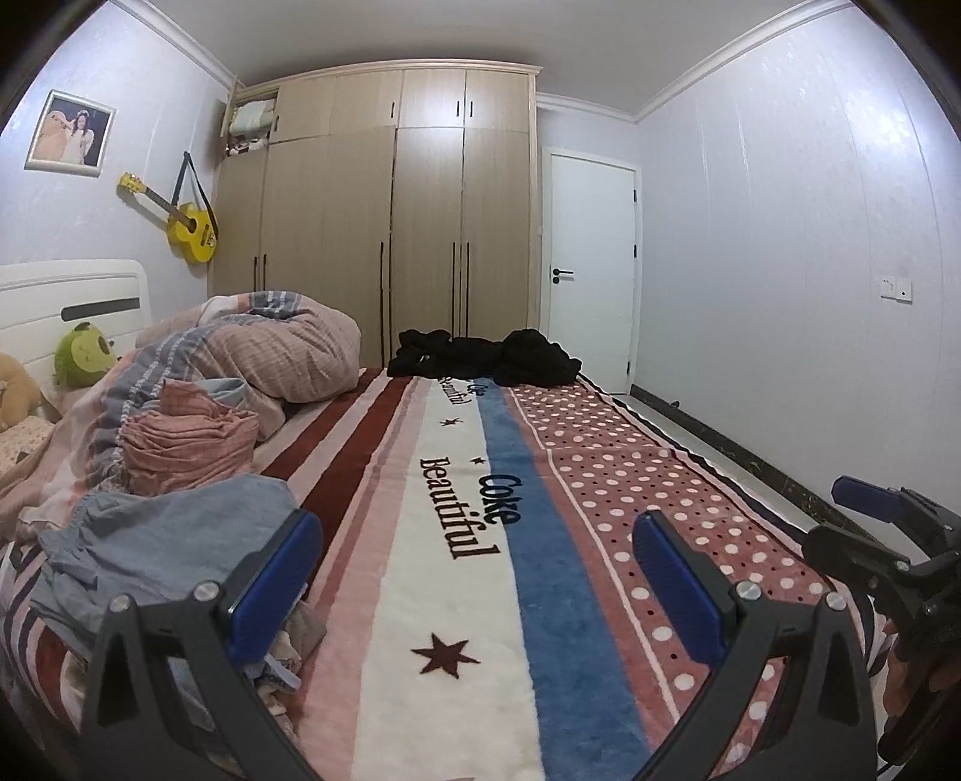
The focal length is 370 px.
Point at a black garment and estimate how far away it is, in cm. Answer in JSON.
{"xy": [525, 359], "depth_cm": 114.4}
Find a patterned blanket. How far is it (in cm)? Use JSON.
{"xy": [498, 638], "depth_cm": 28.2}
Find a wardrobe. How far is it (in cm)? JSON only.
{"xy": [388, 199], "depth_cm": 189.8}
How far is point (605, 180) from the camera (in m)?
2.499
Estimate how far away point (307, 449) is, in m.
0.690
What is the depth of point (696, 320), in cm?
208.9
